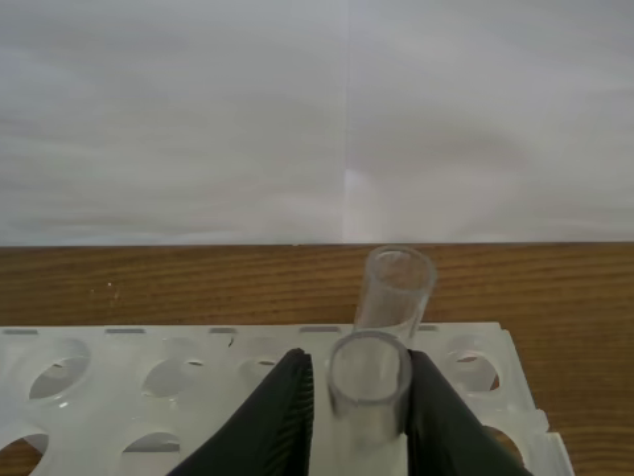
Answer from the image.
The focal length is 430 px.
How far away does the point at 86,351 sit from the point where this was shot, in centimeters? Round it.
Somewhere near 16 centimeters.
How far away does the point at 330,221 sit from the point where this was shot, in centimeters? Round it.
Somewhere near 30 centimeters.
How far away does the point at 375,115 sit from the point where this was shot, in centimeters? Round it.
Somewhere near 26 centimeters.
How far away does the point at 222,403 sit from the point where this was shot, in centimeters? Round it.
Somewhere near 14 centimeters.
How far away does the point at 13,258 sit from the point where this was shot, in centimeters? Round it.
Somewhere near 32 centimeters.
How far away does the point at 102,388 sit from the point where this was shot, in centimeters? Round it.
Somewhere near 15 centimeters.
